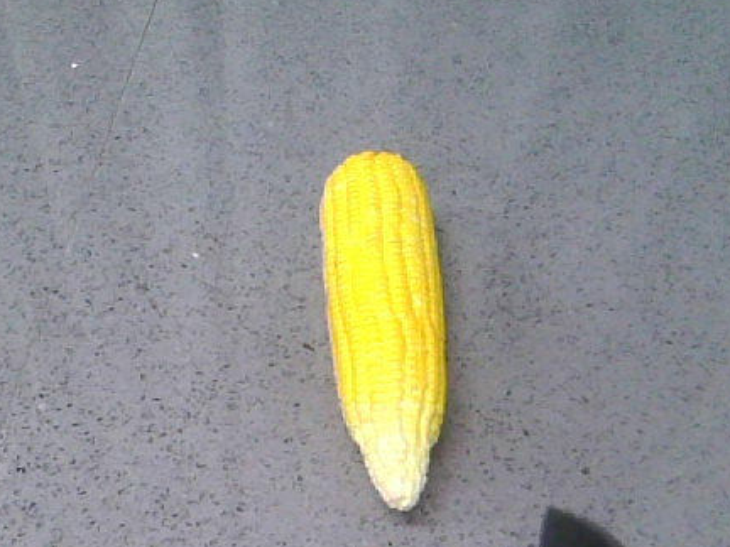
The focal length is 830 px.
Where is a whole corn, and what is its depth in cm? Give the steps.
Position in the image: (384, 314)
Edge pixels: (330, 336), (445, 325)
Span in pixels = √((445 − 330)² + (336 − 325)²) = 116 px
Real span ≈ 4.6 cm
Depth = focal length × real span / span in pixels = 830 × 4.6 / 116 = 32.9 cm
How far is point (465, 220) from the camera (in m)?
0.430
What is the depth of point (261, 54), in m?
0.531
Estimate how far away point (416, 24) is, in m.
0.557
